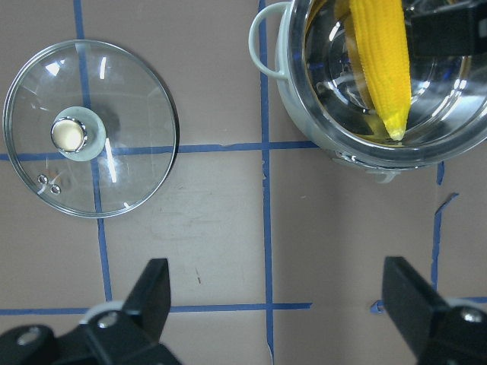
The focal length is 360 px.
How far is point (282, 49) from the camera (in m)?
0.341
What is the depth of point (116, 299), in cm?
52.9
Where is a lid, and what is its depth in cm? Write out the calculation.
Position in the image: (90, 117)
Edge pixels: (25, 65), (153, 192)
Size in the image = √((153 − 25)² + (192 − 65)²) = 180 px
Physical size ≈ 23.7 cm
Distance from the camera = focal length × physical size / size in the image = 360 × 23.7 / 180 = 47.4 cm
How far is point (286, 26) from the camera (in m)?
0.333
